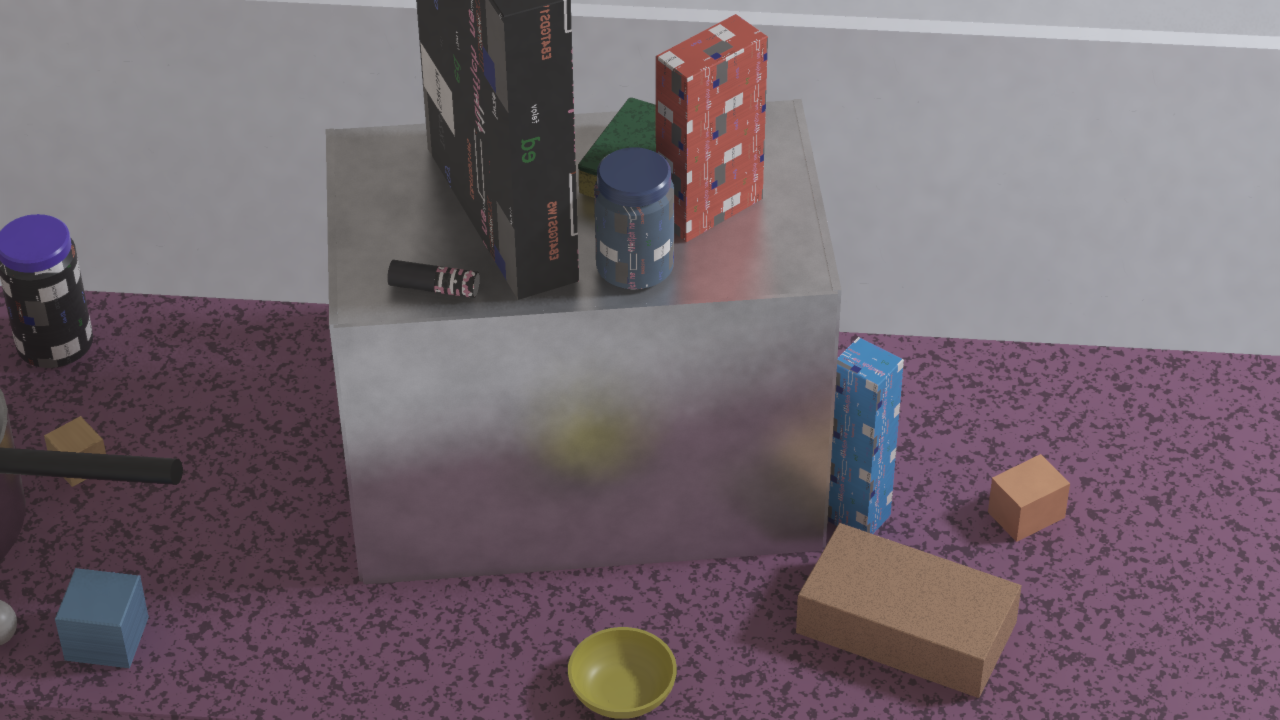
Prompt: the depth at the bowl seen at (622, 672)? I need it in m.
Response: 2.31 m

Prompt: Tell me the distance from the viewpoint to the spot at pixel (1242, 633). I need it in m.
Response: 2.34 m

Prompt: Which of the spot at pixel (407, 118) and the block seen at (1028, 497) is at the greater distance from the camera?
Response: The spot at pixel (407, 118)

